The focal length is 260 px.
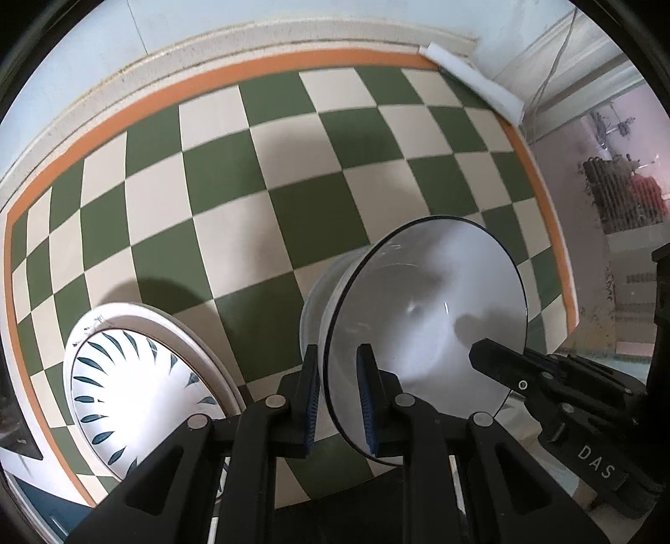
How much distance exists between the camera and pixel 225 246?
20.5 cm

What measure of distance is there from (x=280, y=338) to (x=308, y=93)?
0.849 ft

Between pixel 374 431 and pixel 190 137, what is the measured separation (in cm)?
28.6

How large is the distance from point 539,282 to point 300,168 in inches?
13.24

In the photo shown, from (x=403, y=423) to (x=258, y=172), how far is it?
0.225 meters

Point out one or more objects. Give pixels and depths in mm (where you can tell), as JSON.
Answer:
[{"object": "green-and-cream checkered table", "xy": [260, 167], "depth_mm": 215}, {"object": "folded white cloth", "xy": [473, 79]}]

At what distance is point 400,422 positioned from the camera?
0.071m

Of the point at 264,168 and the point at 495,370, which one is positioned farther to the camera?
the point at 264,168

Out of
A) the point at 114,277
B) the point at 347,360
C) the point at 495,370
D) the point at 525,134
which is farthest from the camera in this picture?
the point at 525,134

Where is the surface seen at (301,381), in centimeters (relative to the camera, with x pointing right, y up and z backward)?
(-1.3, -3.6, -8.9)

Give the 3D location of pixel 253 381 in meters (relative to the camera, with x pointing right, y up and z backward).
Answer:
(-0.071, -0.084, -0.202)

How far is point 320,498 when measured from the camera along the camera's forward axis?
202 mm

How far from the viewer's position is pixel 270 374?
0.205 m

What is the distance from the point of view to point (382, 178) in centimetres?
23.7

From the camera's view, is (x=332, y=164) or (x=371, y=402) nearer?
(x=371, y=402)

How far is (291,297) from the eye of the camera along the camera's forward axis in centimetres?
21.3

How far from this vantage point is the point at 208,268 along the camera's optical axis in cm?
20.1

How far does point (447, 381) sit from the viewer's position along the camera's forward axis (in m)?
0.146
